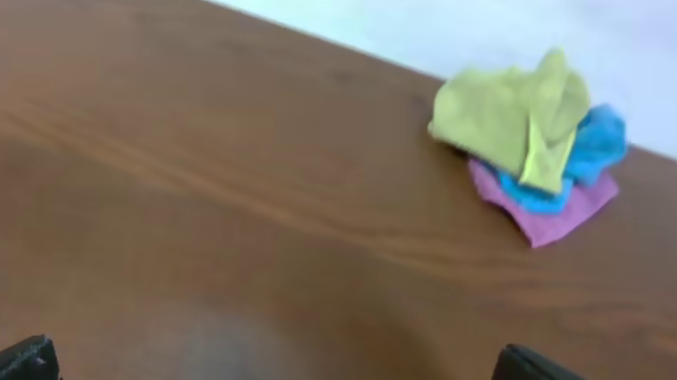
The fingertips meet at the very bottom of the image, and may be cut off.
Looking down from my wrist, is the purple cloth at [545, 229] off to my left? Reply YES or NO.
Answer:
NO
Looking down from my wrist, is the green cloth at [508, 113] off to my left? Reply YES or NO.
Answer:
NO
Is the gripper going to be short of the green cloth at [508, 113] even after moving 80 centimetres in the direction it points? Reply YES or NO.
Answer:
NO
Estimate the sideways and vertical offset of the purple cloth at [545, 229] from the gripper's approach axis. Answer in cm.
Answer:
24.6 centimetres right, then 11.0 centimetres down
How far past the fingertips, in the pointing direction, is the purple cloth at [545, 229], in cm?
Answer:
29.2 centimetres
